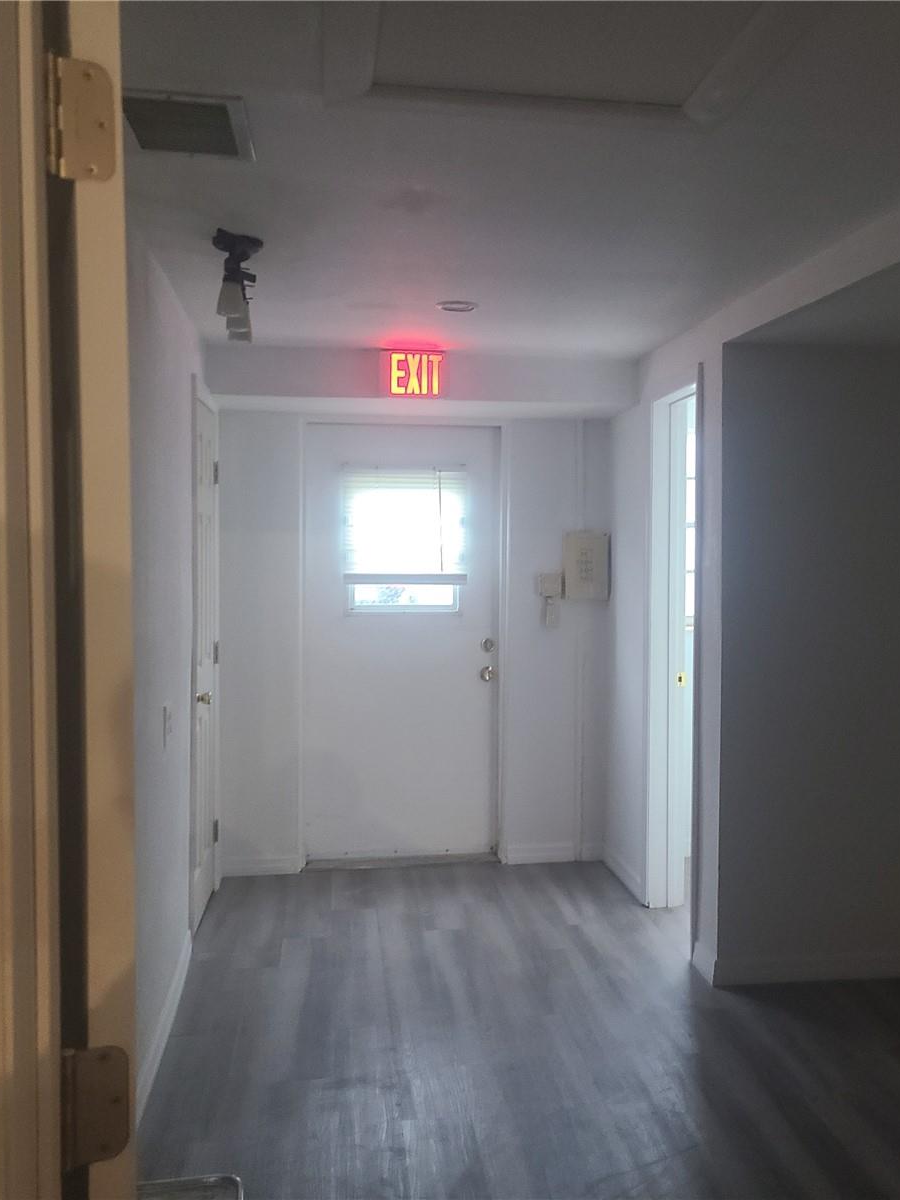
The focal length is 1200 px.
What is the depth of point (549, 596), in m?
5.608
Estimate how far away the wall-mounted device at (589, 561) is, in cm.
564.6
